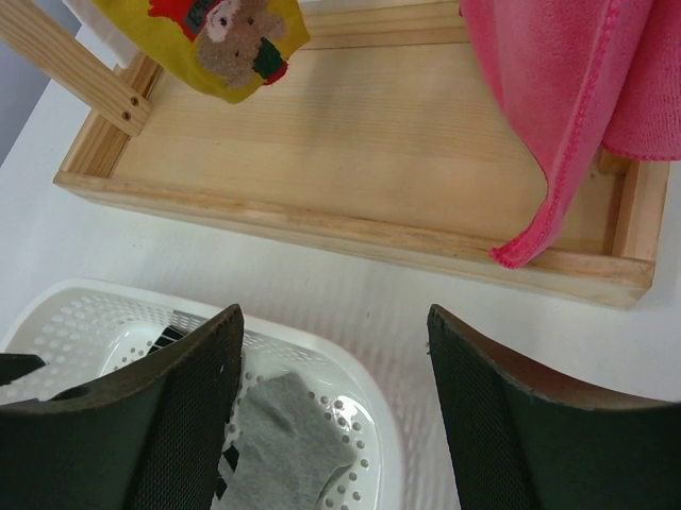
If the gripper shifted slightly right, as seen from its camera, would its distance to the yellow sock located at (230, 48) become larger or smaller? larger
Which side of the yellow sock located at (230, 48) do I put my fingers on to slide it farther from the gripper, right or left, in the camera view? right
